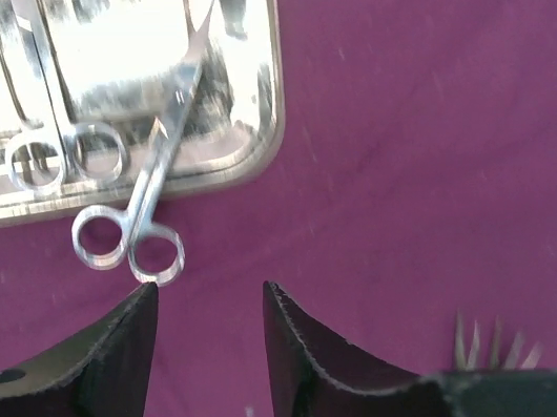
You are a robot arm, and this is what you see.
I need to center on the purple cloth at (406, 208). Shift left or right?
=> right
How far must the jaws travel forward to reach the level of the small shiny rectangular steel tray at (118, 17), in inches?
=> 4.2 inches
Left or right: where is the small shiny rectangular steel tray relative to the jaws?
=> left
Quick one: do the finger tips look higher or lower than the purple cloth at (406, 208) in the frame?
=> lower
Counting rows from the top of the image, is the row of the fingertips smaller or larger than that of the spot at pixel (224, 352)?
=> smaller
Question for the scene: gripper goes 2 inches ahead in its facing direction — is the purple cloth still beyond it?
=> yes
